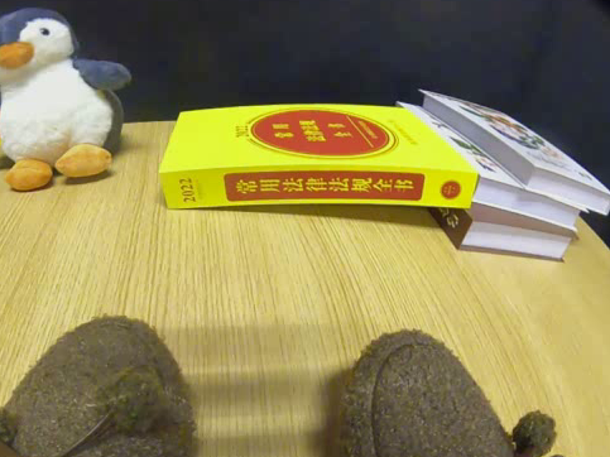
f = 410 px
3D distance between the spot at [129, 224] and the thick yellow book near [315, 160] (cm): 15.6
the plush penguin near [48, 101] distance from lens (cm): 32.0
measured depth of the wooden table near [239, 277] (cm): 26.8
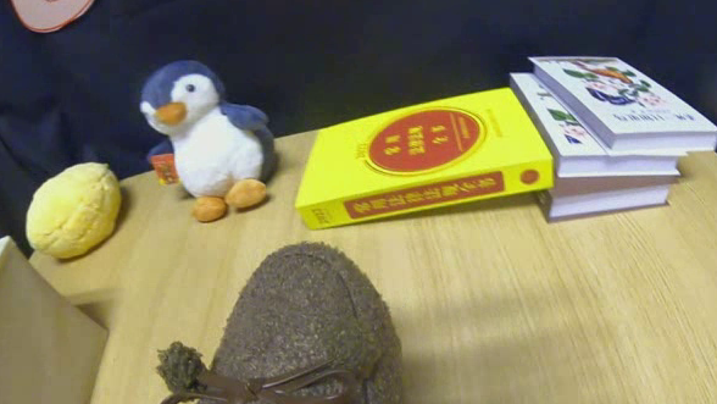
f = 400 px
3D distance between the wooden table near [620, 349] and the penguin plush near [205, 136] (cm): 48.5
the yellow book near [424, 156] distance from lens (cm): 39.7
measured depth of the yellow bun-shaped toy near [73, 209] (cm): 45.7
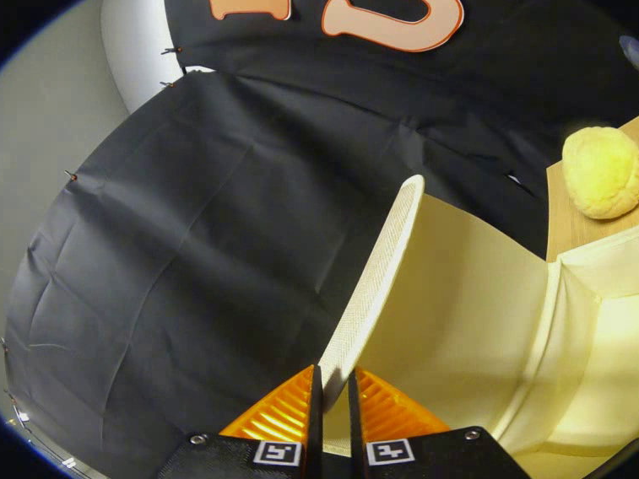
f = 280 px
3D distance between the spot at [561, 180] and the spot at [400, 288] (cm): 57.9
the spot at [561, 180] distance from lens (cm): 42.1
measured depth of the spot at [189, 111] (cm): 82.6
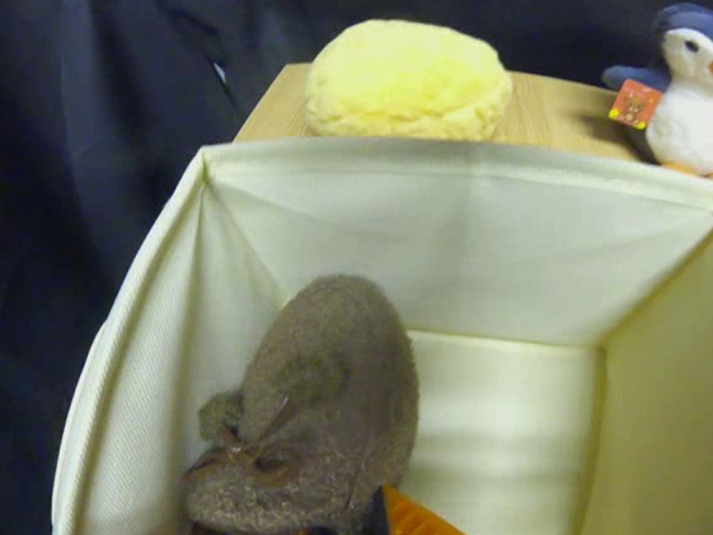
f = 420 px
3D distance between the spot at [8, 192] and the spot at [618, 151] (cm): 73.4
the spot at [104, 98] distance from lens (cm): 50.6
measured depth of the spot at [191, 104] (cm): 65.1
